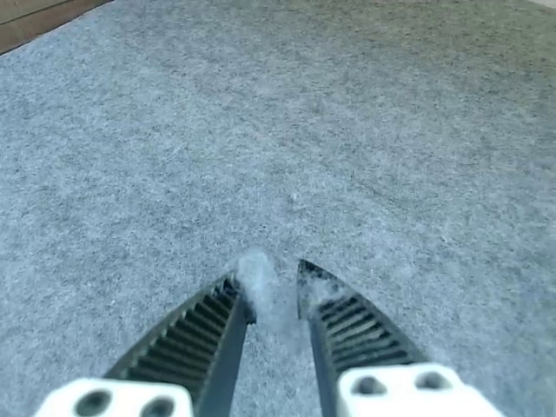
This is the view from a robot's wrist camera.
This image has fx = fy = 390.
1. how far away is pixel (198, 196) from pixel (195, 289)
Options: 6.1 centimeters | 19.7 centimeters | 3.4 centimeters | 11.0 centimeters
6.1 centimeters
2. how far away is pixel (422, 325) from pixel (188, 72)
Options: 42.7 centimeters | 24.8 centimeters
24.8 centimeters
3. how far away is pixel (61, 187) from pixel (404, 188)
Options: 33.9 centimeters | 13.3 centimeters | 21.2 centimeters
21.2 centimeters
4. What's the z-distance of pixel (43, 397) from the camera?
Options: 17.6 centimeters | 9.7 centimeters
17.6 centimeters
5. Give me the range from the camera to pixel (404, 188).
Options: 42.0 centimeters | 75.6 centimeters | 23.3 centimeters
23.3 centimeters
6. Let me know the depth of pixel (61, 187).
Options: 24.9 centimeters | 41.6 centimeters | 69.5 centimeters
24.9 centimeters
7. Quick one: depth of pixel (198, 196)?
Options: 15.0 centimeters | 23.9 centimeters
23.9 centimeters
